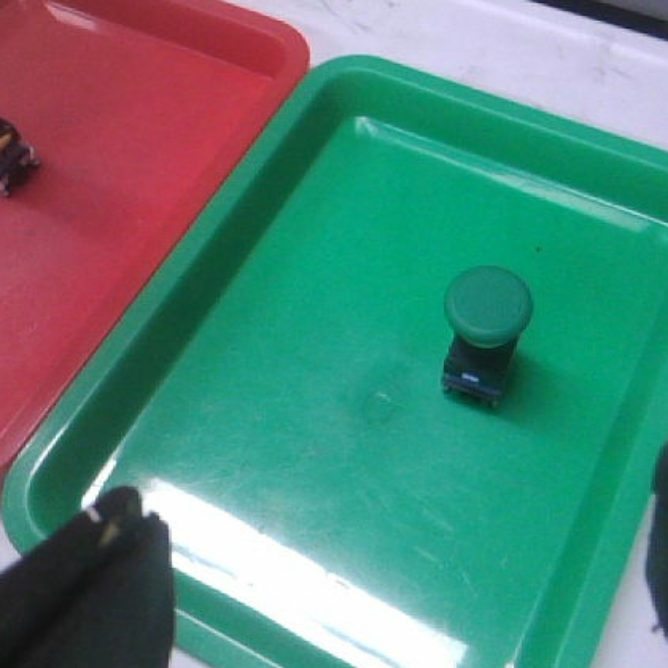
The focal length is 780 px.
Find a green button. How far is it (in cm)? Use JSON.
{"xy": [490, 302], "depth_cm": 33.4}
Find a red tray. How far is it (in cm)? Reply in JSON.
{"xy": [140, 83], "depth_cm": 50.5}
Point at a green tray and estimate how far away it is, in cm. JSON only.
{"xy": [401, 552], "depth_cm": 36.1}
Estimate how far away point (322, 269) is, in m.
0.435
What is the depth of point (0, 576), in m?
0.087
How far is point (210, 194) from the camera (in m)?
0.425
